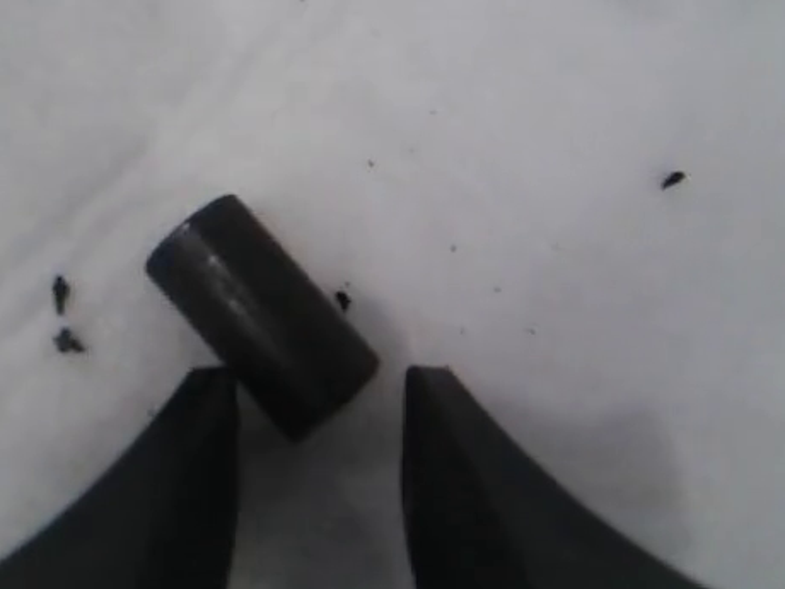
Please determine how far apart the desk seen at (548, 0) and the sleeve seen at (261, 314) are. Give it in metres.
The distance is about 0.082 m.
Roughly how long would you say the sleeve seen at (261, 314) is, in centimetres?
It measures roughly 3.4 cm.
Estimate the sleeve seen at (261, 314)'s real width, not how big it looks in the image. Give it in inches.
0.7 in or so.
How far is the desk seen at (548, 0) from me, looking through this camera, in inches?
6.1 in, roughly.
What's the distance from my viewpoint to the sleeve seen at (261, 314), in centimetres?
About 11.6 cm from the camera.
